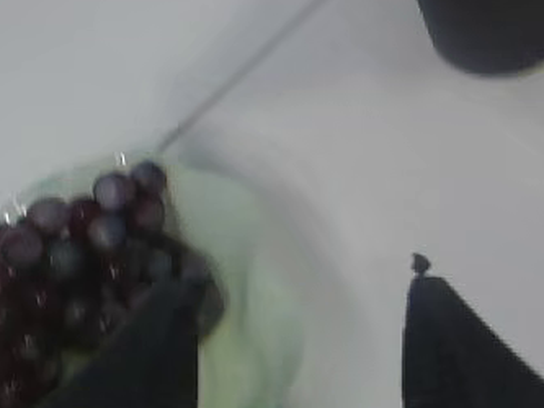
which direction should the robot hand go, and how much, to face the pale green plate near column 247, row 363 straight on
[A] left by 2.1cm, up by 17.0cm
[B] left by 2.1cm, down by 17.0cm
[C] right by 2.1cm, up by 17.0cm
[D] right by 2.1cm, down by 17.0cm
[B] left by 2.1cm, down by 17.0cm
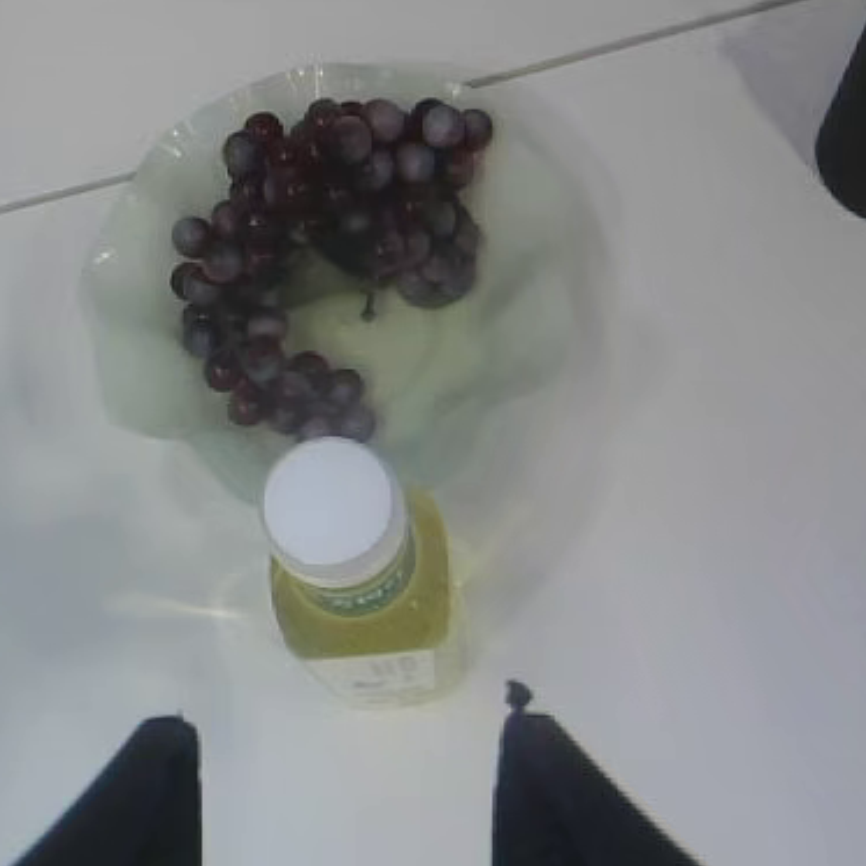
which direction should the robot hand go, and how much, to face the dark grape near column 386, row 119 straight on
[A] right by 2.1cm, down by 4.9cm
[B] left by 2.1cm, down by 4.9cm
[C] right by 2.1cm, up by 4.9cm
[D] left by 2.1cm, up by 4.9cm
[C] right by 2.1cm, up by 4.9cm
